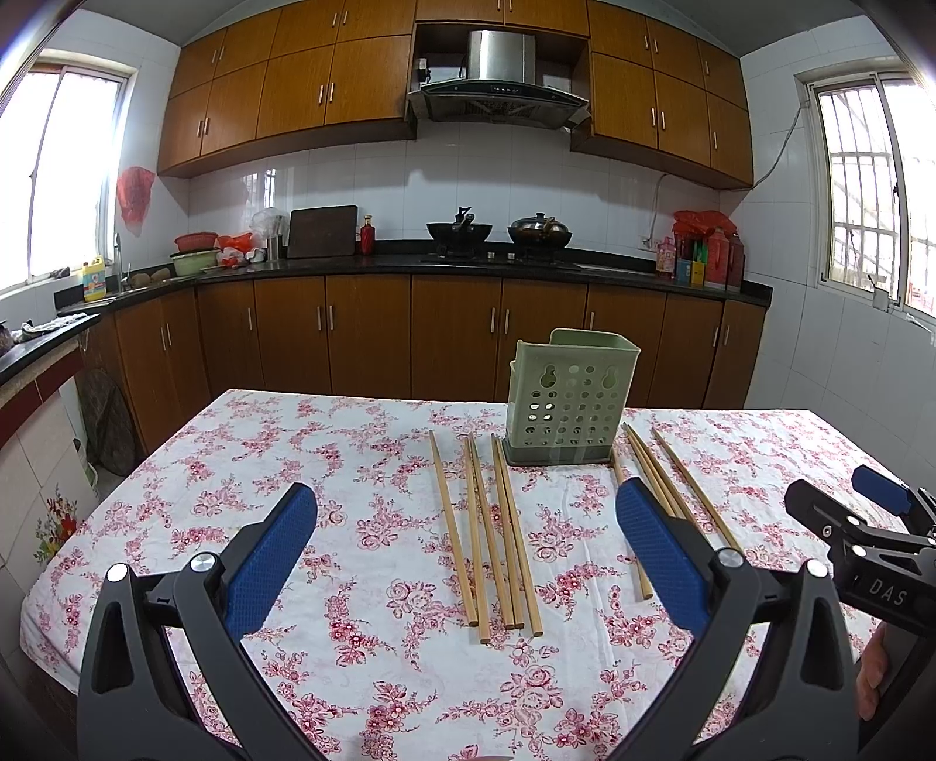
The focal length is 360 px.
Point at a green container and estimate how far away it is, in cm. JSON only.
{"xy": [570, 384], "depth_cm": 35.4}
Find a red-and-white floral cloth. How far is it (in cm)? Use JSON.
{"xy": [365, 645], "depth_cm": 17.9}
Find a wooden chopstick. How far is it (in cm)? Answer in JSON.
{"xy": [440, 474], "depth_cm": 36.5}
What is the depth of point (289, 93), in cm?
121.6
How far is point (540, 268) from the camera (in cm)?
145.4
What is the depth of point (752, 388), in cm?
160.8
